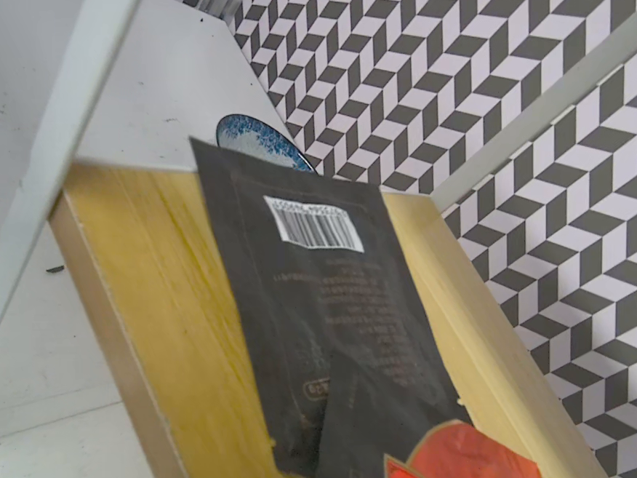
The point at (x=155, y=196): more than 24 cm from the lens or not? No.
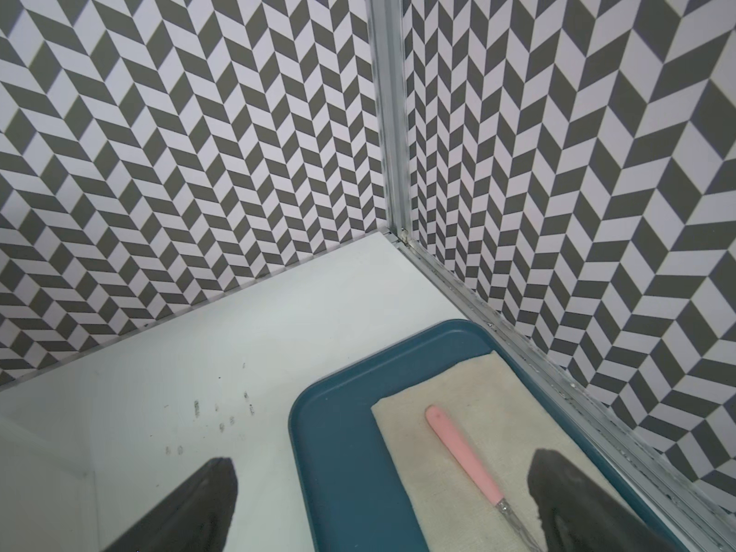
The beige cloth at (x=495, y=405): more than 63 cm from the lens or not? No.
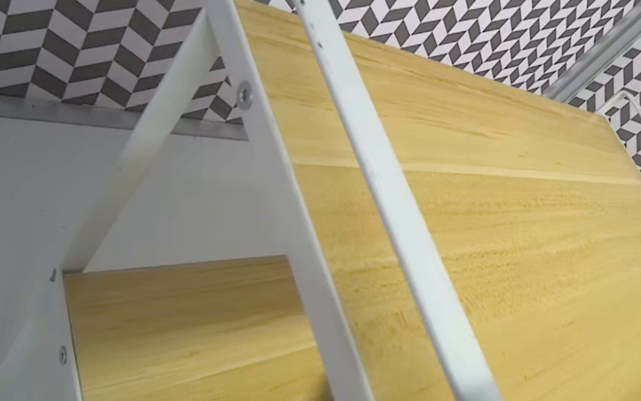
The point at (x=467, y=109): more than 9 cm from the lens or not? Yes.
